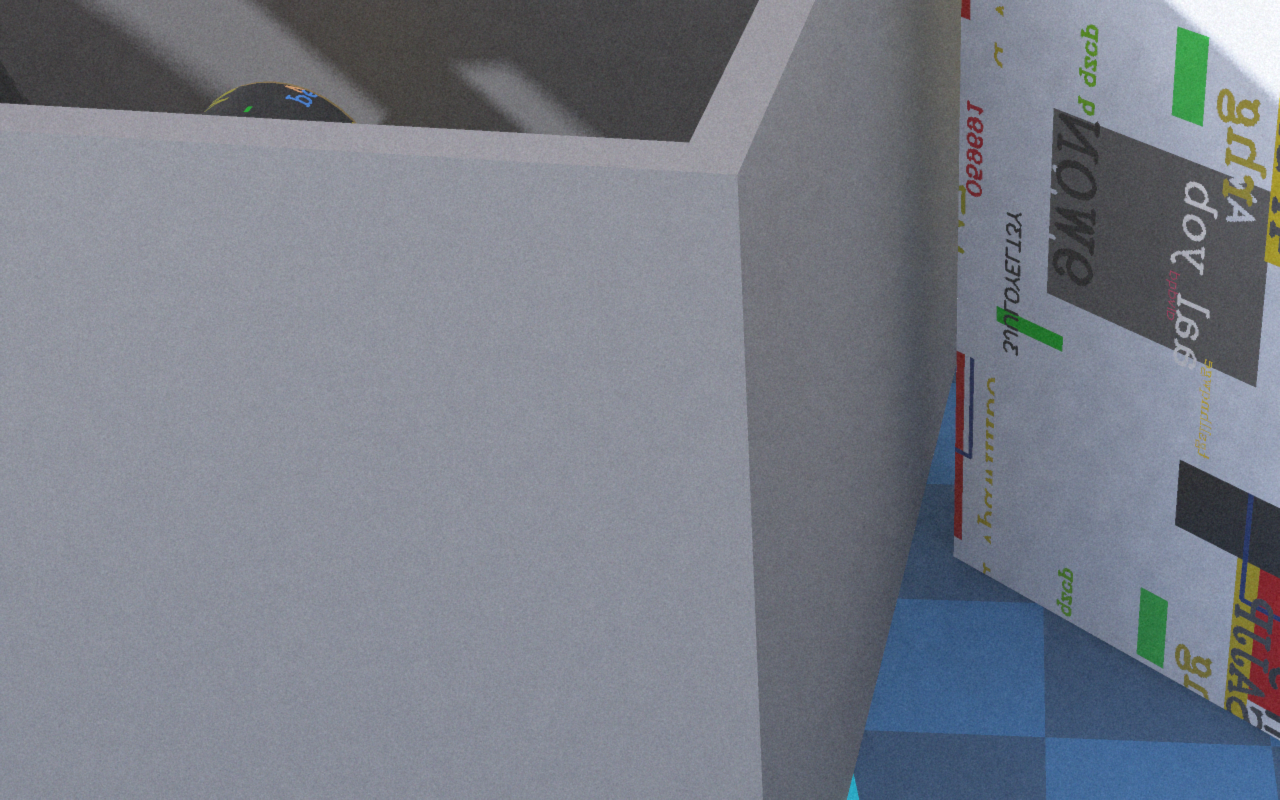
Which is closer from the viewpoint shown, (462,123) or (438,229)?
(438,229)

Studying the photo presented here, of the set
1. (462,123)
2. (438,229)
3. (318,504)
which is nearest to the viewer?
(438,229)

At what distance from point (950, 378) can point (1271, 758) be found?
0.472ft

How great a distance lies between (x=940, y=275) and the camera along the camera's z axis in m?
0.55

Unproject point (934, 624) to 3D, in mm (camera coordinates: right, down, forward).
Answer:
(61, 47, 509)

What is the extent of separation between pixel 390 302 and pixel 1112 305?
0.17m

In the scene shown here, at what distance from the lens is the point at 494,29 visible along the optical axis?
644 mm

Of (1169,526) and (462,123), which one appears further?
(462,123)

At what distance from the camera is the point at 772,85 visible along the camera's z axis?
336 millimetres

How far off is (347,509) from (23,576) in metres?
0.06

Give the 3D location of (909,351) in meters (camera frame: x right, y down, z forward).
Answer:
(0.055, -0.010, 0.502)

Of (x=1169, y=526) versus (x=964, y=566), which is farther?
(x=964, y=566)

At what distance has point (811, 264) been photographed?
37.6cm

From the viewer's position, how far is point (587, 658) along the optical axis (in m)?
0.36

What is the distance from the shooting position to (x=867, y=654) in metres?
0.48

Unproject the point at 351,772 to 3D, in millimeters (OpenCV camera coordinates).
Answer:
(-46, 59, 390)

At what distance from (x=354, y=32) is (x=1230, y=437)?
0.30 meters

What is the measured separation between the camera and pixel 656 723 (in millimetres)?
369

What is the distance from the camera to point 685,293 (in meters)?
0.33

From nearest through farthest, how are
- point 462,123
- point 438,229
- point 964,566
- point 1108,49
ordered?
point 438,229 < point 1108,49 < point 964,566 < point 462,123

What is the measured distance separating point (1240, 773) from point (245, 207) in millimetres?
234

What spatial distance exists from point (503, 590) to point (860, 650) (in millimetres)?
123

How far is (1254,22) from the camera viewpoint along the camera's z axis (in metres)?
0.41
